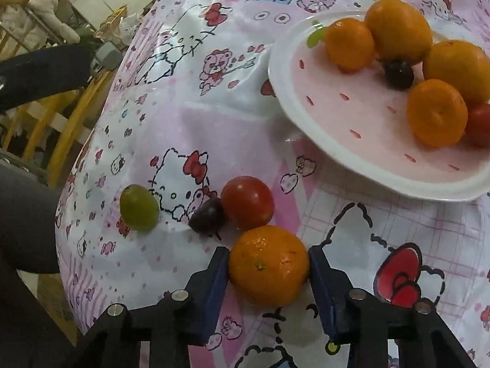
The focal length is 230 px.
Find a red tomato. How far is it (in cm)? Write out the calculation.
Location: (246, 199)
Edge pixels: (223, 208), (272, 195)
Span in pixels = √((272 − 223)² + (208 − 195)²) = 51 px
Physical span ≈ 2.8 cm
Distance = focal length × physical span ÷ span in pixels = 230 × 2.8 ÷ 51 = 12.6 cm
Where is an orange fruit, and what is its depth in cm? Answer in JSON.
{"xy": [268, 258], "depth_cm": 10.1}
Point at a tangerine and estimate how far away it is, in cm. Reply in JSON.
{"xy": [347, 38], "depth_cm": 12.9}
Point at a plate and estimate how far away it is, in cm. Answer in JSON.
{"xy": [352, 116], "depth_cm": 14.2}
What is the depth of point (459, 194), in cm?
8.7
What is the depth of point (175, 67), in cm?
18.1
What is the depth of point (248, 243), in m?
0.107
